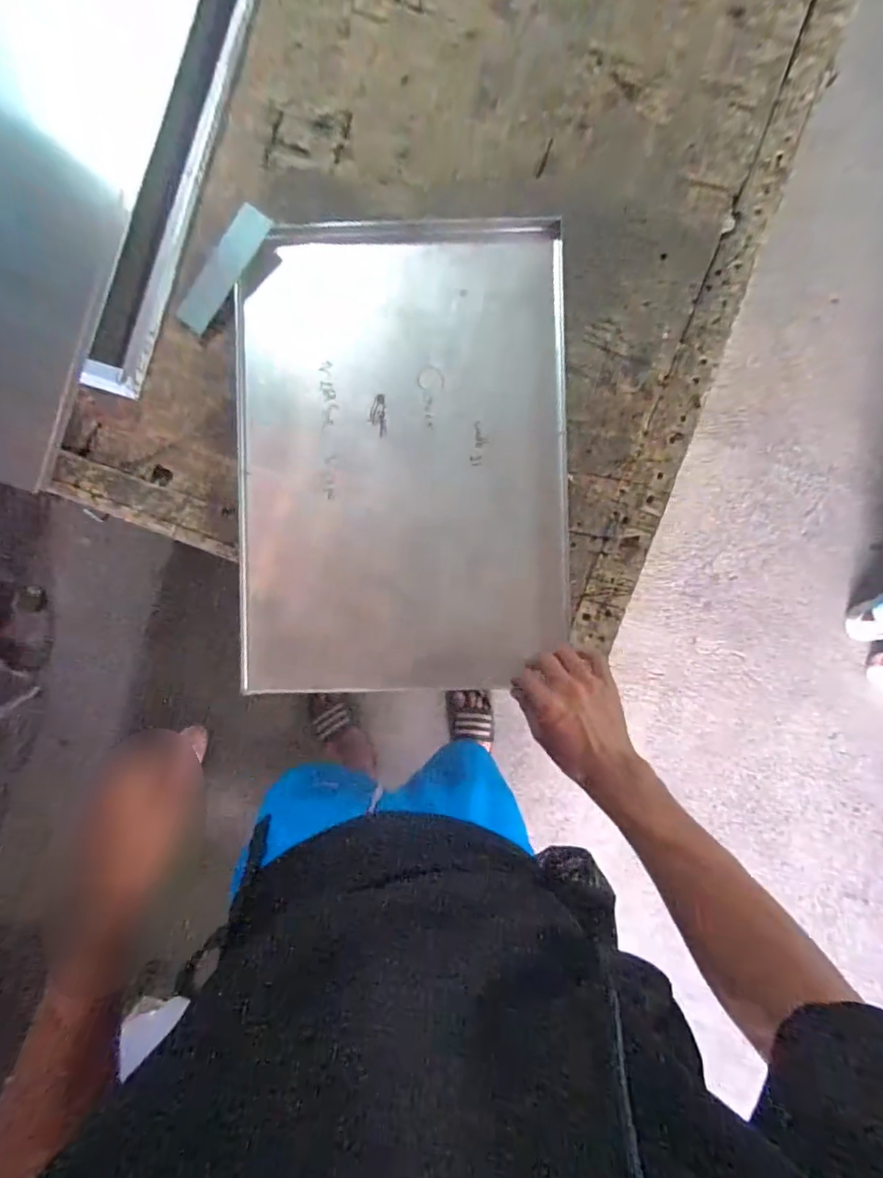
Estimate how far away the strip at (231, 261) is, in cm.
57.3
